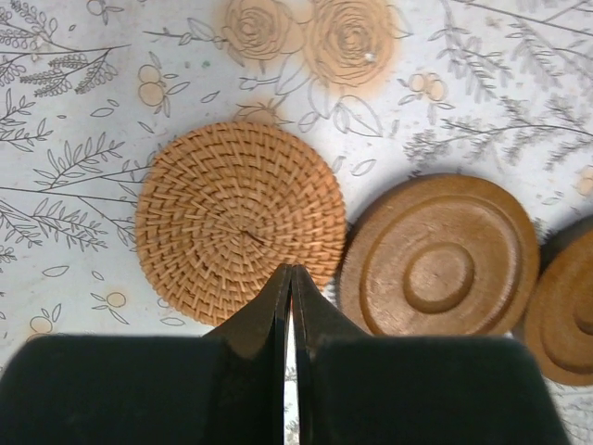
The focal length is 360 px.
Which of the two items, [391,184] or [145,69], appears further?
[391,184]

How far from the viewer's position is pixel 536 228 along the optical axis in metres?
0.197

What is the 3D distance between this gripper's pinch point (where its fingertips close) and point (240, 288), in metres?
0.036

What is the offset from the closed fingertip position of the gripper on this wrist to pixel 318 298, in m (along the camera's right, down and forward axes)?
(0.009, 0.002, -0.045)

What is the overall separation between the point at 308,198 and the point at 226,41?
2.96 inches

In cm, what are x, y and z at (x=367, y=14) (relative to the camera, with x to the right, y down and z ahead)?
(3.0, -9.3, 15.5)

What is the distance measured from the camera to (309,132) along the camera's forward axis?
165 millimetres

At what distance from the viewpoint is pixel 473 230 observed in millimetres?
182

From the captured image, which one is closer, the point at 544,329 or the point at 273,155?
the point at 273,155

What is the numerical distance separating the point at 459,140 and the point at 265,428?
16.0 cm

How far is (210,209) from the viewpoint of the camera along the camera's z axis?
0.160 meters

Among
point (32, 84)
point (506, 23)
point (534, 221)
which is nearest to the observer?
point (32, 84)

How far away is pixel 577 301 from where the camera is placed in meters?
0.204

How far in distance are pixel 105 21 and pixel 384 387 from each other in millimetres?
168

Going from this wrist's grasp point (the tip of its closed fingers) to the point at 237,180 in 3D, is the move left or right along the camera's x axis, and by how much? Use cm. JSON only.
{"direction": "left", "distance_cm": 2.3}

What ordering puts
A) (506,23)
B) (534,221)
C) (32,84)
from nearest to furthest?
1. (32,84)
2. (506,23)
3. (534,221)

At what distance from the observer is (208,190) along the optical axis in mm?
158

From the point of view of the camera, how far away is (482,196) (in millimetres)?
177

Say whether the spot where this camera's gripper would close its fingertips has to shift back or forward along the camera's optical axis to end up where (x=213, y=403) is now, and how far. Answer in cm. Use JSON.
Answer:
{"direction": "back", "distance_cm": 11.4}

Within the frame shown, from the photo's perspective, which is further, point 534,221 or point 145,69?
point 534,221

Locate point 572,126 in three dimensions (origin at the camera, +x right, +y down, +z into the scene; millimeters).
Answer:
(141, -52, 184)

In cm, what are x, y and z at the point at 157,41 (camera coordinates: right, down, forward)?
(-5.8, -7.6, 14.6)

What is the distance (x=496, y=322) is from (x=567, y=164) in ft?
0.304

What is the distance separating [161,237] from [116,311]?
0.155ft

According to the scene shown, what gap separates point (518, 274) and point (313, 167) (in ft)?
0.413

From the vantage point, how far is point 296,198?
0.165m

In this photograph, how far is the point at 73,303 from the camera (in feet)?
0.556
